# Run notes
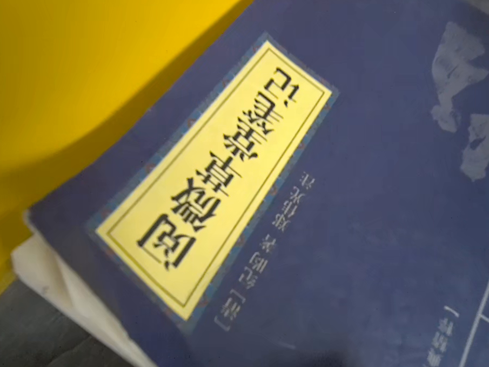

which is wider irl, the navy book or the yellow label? the navy book
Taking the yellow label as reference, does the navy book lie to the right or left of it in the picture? right
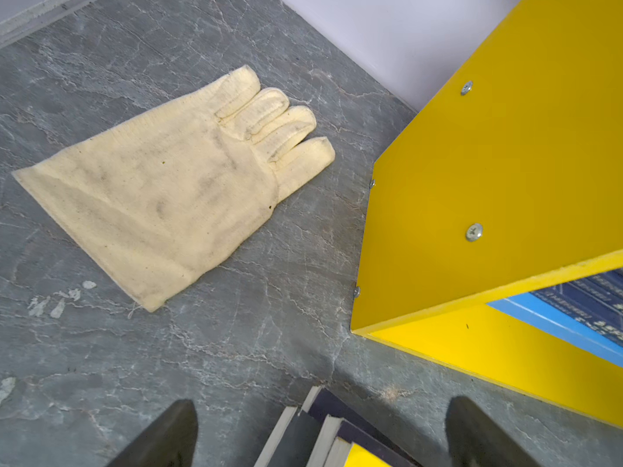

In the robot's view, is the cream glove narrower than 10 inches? yes
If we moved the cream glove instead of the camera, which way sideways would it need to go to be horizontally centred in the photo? right
